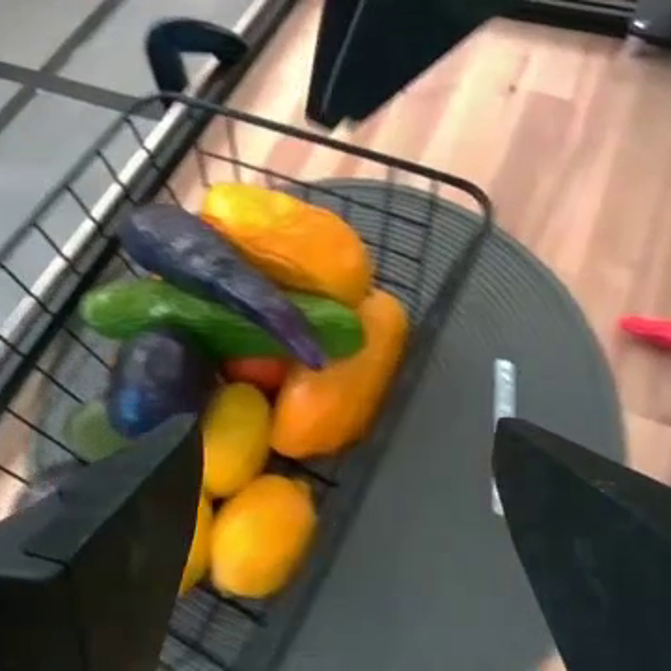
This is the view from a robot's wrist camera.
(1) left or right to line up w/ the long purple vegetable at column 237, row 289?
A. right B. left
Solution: B
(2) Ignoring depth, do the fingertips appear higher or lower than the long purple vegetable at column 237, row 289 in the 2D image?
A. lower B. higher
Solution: A
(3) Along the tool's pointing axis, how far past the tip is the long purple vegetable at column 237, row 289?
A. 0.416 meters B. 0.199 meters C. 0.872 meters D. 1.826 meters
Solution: B
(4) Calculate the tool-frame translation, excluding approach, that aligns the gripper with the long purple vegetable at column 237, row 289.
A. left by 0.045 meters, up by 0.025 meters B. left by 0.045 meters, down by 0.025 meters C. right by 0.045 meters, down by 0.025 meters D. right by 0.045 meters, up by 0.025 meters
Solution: B
